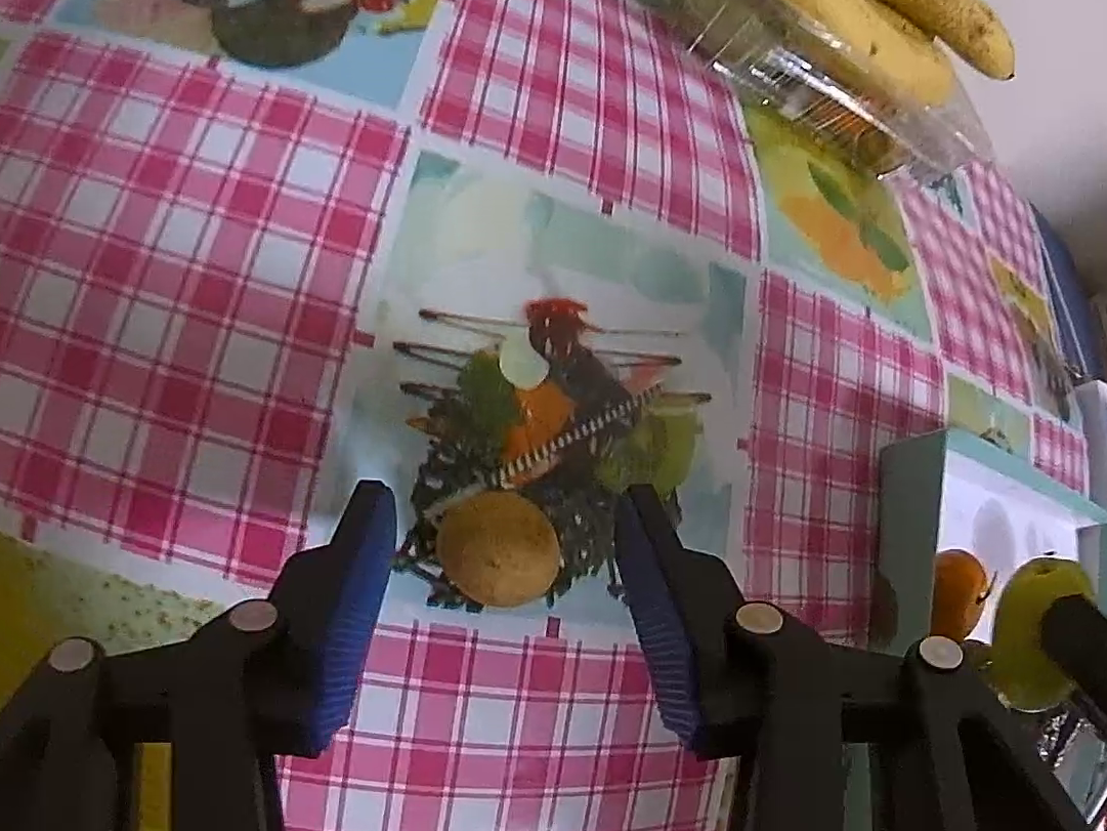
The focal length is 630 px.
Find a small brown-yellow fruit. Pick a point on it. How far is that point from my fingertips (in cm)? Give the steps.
Where the fingertips would meet: at (497, 494), depth: about 13.1 cm
Small brown-yellow fruit: at (497, 541), depth: about 12.2 cm
Forward = object depth - fingertip depth = 12.2 - 13.1 = -0.9 cm
Right of the fingertips: about 0.0 cm
Down from the fingertips: about 0.8 cm
Straight-line distance = sqrt(forward^2 + right^2 + down^2) = sqrt((-0.9)^2 + 0.0^2 + 0.8^2) = 1.2 cm
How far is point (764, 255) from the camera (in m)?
0.207
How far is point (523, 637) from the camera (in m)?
0.137
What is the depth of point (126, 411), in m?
0.120
